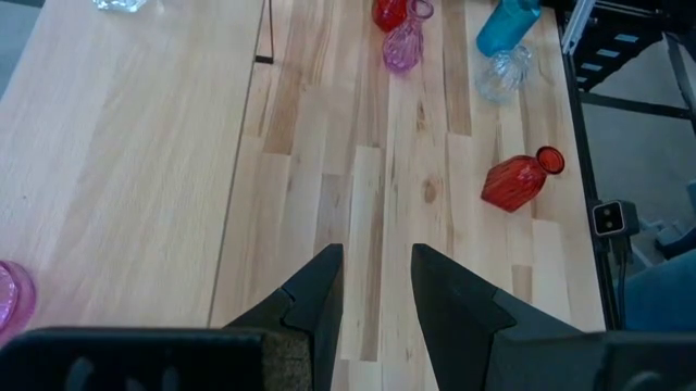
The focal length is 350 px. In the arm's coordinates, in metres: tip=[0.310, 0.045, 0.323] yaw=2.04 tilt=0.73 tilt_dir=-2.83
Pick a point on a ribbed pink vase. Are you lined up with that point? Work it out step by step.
Ribbed pink vase: at (17, 291)
Where the gripper would land if lowered vertically: (323, 316)
Offset right in the image ≈ -0.216 m
Offset up in the image ≈ 0.007 m
Image right, in the arm's axes = (cos(yaw), sin(yaw)) = (cos(2.04), sin(2.04)) = (-0.452, 0.892)
Image up, in the arm's axes = (-sin(yaw), cos(yaw)) = (-0.892, -0.452)
Move = offset right × image right + offset up × image up = -0.216 × (-0.452, 0.892) + 0.007 × (-0.892, -0.452) = (0.091, -0.196) m
Target = tip + move = (0.310, 0.045) + (0.091, -0.196) = (0.401, -0.151) m
Length of the move = √(0.091² + (-0.196)²) = 0.216 m
Lined up (within 0.02 m)? 0.216 ≥ 0.02, so no
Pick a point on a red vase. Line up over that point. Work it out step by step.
Red vase: at (516, 178)
Where the gripper would land if lowered vertically: (323, 316)
Offset right in the image ≈ 0.244 m
Offset up in the image ≈ 0.167 m
Image right, in the arm's axes = (cos(yaw), sin(yaw)) = (cos(2.04), sin(2.04)) = (-0.452, 0.892)
Image up, in the arm's axes = (-sin(yaw), cos(yaw)) = (-0.892, -0.452)
Move = offset right × image right + offset up × image up = 0.244 × (-0.452, 0.892) + 0.167 × (-0.892, -0.452) = (-0.259, 0.142) m
Target = tip + move = (0.310, 0.045) + (-0.259, 0.142) = (0.051, 0.187) m
Length of the move = √((-0.259)² + 0.142²) = 0.295 m
Lined up before moving (within 0.02 m)? 0.295 ≥ 0.02, so no
